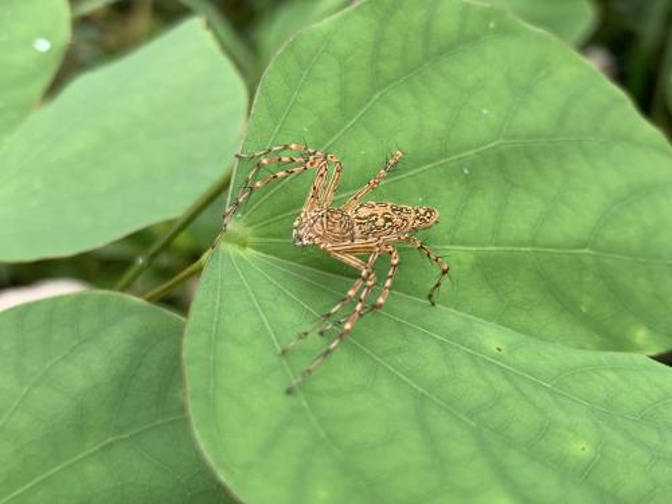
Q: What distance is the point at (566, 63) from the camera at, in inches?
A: 4.2 inches.
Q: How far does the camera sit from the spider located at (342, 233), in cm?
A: 10.9 centimetres.
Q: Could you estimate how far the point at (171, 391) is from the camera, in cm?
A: 9.2 centimetres.
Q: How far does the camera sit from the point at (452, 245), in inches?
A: 4.1 inches.
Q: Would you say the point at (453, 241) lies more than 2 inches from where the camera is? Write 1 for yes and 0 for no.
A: 1
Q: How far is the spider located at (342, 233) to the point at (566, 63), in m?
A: 0.025 metres.
